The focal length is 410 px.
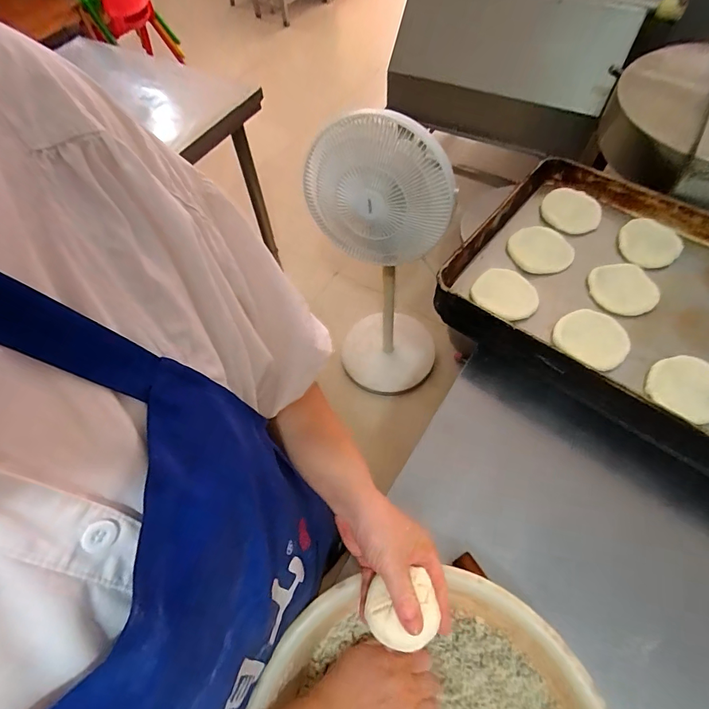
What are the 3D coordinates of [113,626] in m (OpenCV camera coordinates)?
(-0.099, 0.111, 0.169)

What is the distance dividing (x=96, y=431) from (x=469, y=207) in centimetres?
136.9

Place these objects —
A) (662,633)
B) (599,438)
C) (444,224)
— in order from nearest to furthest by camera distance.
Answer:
(662,633) < (599,438) < (444,224)

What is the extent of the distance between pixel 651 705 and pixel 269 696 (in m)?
0.410

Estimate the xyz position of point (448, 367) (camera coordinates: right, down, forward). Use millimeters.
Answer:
(377, 54, 1651)

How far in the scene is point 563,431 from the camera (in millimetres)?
634

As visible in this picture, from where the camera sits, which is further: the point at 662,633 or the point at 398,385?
the point at 398,385

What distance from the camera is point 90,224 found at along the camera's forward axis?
0.190 metres

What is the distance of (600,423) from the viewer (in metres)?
0.606

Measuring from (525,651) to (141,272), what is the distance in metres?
0.494

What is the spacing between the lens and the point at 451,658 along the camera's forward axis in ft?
1.476

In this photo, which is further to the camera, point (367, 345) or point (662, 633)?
point (367, 345)

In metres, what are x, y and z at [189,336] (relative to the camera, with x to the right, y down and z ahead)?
(-0.091, -0.010, 0.228)

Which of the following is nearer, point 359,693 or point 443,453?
point 359,693

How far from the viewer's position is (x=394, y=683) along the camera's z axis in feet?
1.294

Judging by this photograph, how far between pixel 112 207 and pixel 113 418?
100 mm

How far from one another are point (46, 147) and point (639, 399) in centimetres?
62.9

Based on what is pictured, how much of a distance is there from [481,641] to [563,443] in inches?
12.48

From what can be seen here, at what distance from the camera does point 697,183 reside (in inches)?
27.17

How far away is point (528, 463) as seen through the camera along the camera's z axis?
66.6 cm

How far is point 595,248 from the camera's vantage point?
72.9cm

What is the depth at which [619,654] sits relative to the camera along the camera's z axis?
472mm

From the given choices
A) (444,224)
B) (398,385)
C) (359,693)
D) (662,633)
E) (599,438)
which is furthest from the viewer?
(398,385)
